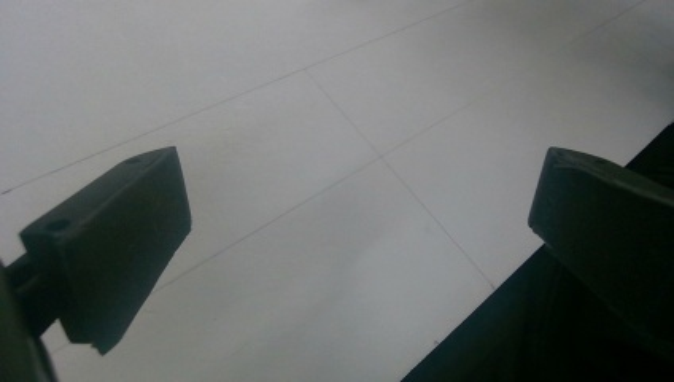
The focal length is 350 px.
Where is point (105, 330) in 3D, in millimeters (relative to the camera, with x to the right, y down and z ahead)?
(-41, 25, 60)

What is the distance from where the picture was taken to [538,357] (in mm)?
186

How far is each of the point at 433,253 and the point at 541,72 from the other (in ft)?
0.678

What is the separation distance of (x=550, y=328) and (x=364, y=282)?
0.361 ft

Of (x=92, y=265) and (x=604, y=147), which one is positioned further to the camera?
(x=604, y=147)

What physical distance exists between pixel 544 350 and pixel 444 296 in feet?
0.200

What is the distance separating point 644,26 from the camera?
356 millimetres

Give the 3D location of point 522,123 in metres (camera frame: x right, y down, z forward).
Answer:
(0.145, -0.052, 0.265)

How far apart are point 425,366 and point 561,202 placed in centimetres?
12.9

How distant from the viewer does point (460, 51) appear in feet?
0.961

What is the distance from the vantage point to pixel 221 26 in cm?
26.5

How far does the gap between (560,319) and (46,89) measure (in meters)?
0.342

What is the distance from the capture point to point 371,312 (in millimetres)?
182

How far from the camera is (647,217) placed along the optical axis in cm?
6.1

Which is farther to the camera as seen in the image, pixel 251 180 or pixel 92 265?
pixel 251 180

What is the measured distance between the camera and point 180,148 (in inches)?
8.29

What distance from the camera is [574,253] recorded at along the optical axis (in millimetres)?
76

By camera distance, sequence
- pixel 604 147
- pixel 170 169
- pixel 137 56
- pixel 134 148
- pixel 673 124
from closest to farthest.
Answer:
1. pixel 170 169
2. pixel 134 148
3. pixel 137 56
4. pixel 604 147
5. pixel 673 124

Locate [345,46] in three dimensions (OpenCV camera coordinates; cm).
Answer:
(0.8, -11.5, 27.5)

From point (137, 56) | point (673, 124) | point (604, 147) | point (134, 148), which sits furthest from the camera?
point (673, 124)

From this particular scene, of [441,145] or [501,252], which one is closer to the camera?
[501,252]

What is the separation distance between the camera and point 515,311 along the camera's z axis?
196mm

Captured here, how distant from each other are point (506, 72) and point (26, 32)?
0.360m
